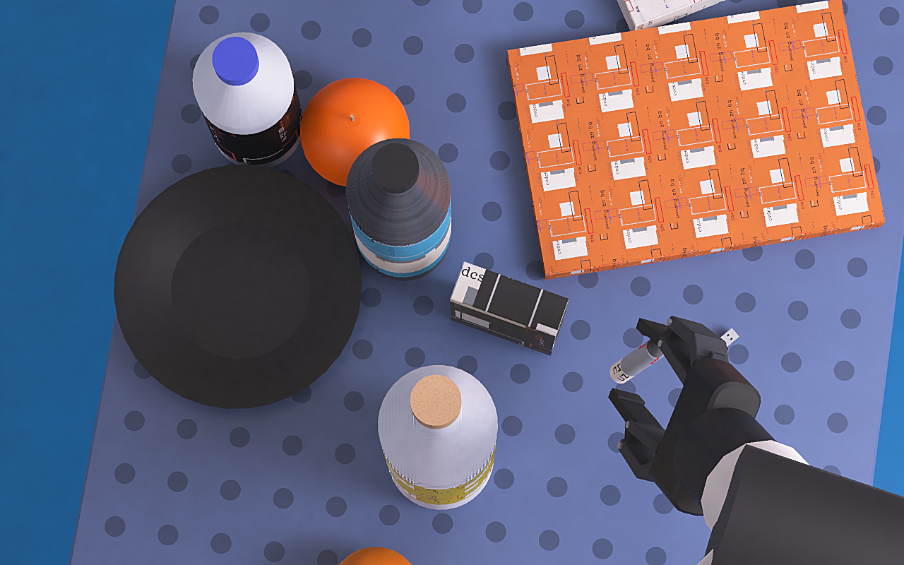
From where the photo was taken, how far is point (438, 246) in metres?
1.604

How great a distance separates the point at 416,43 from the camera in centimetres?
170.1

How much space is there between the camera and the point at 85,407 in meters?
2.338

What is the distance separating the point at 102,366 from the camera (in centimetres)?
234.5

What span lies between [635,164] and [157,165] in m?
0.347

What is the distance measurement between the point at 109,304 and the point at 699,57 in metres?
0.879

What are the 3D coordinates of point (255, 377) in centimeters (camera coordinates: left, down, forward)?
(14.0, 6.8, 164.5)

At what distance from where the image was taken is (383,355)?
1.659 m

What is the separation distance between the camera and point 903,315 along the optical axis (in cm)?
235.1

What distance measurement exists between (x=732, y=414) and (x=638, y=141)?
0.346 metres

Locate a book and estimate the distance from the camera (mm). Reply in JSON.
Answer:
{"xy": [694, 139], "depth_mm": 1668}

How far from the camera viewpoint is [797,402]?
1651 millimetres

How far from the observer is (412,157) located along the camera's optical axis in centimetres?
146.7

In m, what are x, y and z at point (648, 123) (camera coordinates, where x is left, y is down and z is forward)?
(-0.142, -0.115, 1.671)

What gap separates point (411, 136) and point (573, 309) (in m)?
0.174
